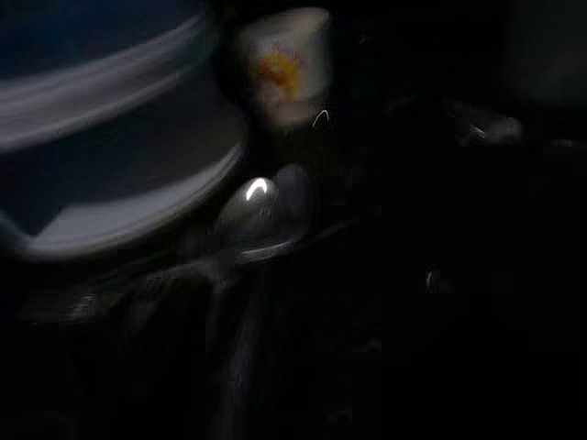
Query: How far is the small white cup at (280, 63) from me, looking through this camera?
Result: 327 millimeters.
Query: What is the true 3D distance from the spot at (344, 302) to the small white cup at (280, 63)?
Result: 224 millimeters.
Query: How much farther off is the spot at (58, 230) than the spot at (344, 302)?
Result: 61 millimeters.
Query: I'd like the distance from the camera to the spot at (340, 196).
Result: 281 millimeters.
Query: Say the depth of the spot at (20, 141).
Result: 205 millimeters.
